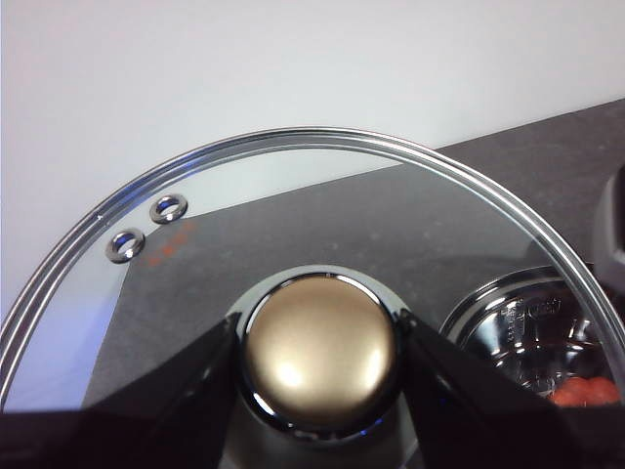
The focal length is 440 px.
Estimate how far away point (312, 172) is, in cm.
84.3
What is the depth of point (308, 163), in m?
0.830
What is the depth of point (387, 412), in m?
0.110
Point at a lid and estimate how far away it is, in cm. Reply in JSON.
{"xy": [244, 209], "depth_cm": 87.3}
